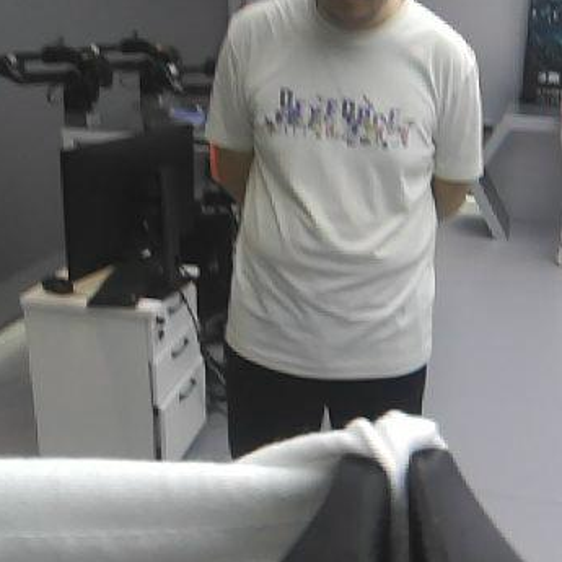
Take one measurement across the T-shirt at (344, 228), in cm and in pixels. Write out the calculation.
Physical span: about 63.6 cm
Endpoints: (344, 31), (344, 378)
Span in pixels = 378 - 31 = 347 px
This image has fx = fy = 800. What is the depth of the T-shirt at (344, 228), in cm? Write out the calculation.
Depth = focal length * physical span / span in pixels = 800 * 63.6 / 347 = 146.6 cm
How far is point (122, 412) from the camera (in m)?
2.383
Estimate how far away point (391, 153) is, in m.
1.384
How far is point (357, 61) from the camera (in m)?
1.344
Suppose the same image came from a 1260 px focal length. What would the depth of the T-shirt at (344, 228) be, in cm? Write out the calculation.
Depth = focal length * physical span / span in pixels = 1260 * 63.6 / 347 = 230.9 cm
